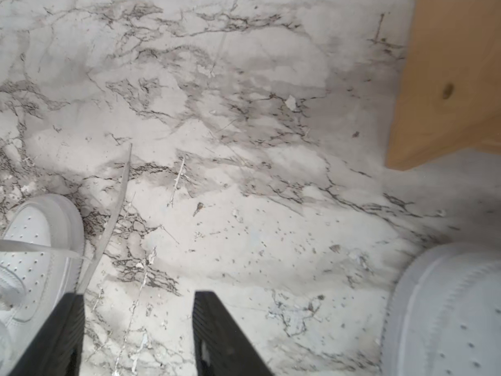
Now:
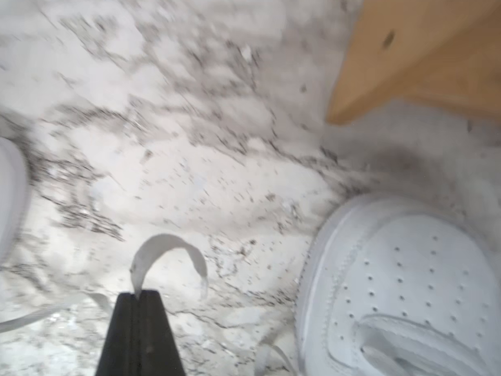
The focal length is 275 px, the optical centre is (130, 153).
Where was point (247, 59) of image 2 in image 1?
[292, 109]
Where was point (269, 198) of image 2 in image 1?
[333, 248]
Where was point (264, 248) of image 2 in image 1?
[335, 304]
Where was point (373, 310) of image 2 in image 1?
out of view
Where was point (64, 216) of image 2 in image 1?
[120, 270]
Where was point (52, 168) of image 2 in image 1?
[106, 222]
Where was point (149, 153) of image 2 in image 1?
[200, 205]
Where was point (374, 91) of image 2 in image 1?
[440, 142]
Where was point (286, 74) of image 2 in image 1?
[335, 121]
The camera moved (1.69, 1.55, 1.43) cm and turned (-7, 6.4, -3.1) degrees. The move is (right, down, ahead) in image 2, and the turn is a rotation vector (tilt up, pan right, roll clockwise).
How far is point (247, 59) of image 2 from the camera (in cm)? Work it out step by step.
Match in image 1: (292, 109)
Lens distortion: small, but non-square pixels can throw off triangulation
Depth by eye ~ 23.4 cm
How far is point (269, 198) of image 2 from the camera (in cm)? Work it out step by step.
Match in image 1: (333, 248)
Lens distortion: small, but non-square pixels can throw off triangulation
Depth by eye ~ 21.8 cm
